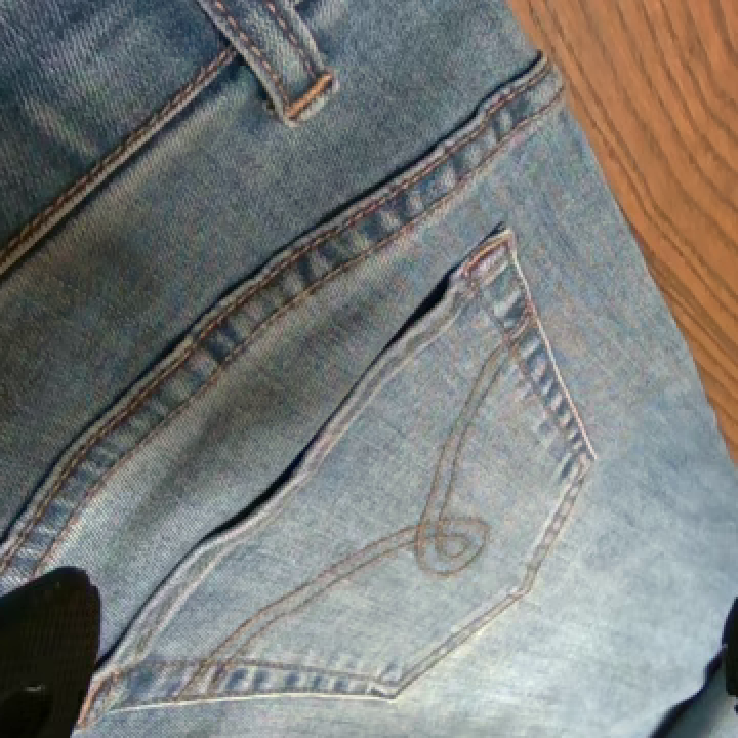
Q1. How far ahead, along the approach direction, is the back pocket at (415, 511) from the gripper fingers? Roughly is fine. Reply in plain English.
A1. Moving straight along its axis, the tool tip reaches the level of the back pocket at (415, 511) after 0.11m.

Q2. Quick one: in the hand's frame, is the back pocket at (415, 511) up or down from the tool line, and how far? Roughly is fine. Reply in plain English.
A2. For the arm to point straight at the back pocket at (415, 511), its up/down shift in the gripper's own frame is 0.07m down.

